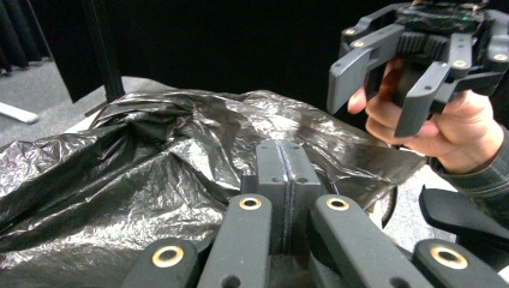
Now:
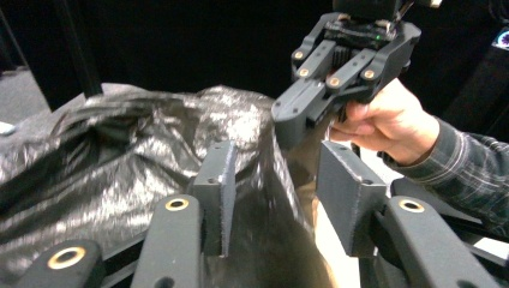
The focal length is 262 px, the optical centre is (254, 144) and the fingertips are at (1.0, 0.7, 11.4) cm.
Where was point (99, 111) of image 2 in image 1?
[139, 105]
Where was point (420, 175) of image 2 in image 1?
[472, 186]
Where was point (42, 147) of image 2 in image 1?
[79, 140]
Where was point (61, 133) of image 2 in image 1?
[99, 127]
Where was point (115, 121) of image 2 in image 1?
[154, 118]
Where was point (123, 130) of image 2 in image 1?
[160, 127]
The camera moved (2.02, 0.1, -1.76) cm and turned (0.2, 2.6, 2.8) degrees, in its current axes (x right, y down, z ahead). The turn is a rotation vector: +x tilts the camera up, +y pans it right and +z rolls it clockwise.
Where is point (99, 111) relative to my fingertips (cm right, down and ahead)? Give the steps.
In image 1: (139, 105)
Lens distortion: too large to triangulate
Depth ≈ 18.0 cm
Right of the camera ≈ -10.8 cm
Down from the camera ≈ -2.3 cm
From the fingertips = (right, down, depth) - fingertips = (-10.8, -2.3, 18.0) - (1.0, 0.7, 11.4) = (-11.8, -3.0, 6.6) cm
Would the fingertips close on that exact spot? no
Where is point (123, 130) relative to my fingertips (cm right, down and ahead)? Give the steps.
In image 1: (160, 127)
Lens distortion: small, but there's too little parallax to triangulate reliably
Depth ≈ 18.8 cm
Right of the camera = (x - centre x) · depth / focal length = (123 - 254) · 18.8 / 262 = -9.4 cm
Down from the camera = (y - centre y) · depth / focal length = (130 - 144) · 18.8 / 262 = -1.0 cm
From the fingertips = (right, down, depth) - fingertips = (-9.4, -1.0, 18.8) - (1.0, 0.7, 11.4) = (-10.4, -1.7, 7.4) cm
Would the fingertips close on that exact spot? no
